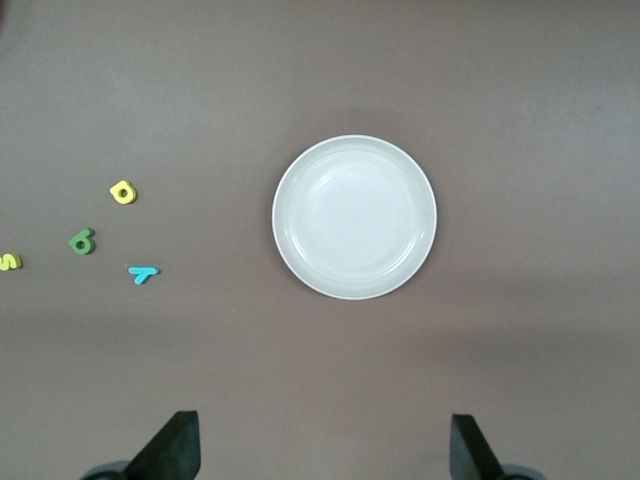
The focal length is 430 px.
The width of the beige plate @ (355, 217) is 20.0 centimeters.
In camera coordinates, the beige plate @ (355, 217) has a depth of 53.6 centimeters.
